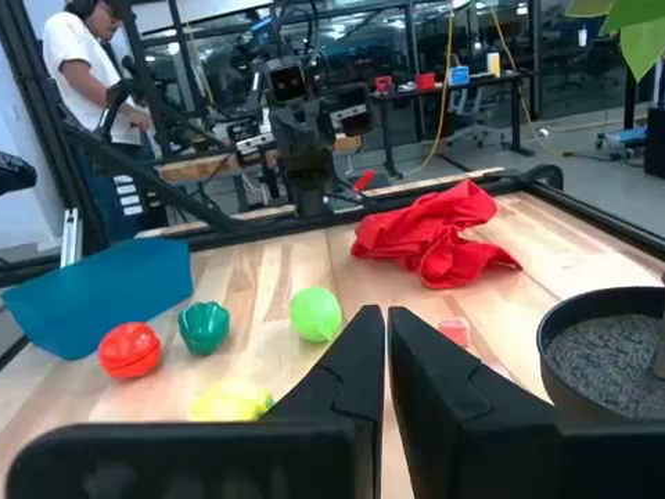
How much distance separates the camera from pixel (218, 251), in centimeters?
73.8
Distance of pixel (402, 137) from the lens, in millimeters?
4578
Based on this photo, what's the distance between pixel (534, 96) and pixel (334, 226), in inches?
181.5
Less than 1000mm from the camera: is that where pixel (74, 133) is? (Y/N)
Y.
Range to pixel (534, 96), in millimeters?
4560
